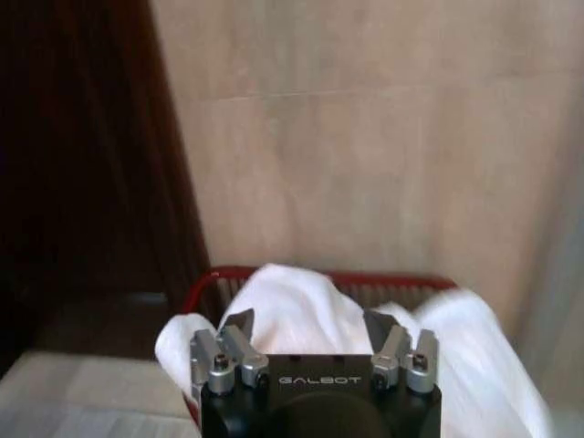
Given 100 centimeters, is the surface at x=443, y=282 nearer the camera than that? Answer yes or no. yes
